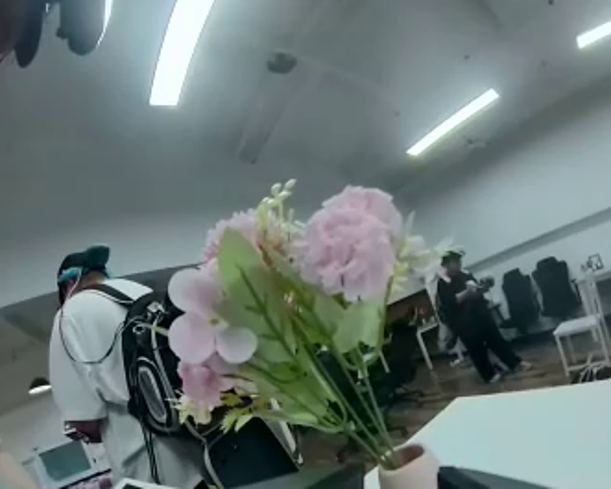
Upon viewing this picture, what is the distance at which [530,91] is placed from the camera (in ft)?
9.161

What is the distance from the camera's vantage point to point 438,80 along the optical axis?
113.23 inches

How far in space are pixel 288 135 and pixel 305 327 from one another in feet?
11.994

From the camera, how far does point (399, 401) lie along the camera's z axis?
2797 millimetres

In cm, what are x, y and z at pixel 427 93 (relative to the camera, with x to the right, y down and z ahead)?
(128.0, -185.5, 304.7)

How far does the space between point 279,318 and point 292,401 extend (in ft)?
0.203

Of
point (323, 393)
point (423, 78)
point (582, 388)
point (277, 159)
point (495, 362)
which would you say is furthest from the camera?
point (277, 159)

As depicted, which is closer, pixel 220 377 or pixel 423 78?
pixel 220 377

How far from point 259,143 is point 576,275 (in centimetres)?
431.5

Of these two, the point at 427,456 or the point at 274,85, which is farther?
the point at 274,85

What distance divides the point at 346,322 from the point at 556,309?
412.9cm

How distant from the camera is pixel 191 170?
324.6cm

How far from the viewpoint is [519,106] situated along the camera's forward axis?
3022 millimetres

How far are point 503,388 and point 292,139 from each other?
3.692 metres

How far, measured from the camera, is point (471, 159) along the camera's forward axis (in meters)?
3.870

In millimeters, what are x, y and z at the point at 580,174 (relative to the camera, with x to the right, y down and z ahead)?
(3344, -1194, 2542)

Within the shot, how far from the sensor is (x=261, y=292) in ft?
0.414

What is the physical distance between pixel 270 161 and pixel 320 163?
725mm

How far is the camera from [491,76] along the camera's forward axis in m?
2.729

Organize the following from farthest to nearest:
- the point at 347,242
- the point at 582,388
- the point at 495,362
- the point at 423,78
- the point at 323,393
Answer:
1. the point at 423,78
2. the point at 495,362
3. the point at 582,388
4. the point at 323,393
5. the point at 347,242

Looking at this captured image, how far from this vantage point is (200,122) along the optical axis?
119.04 inches

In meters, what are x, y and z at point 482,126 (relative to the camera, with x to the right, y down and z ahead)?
(2.303, -1.815, 3.418)
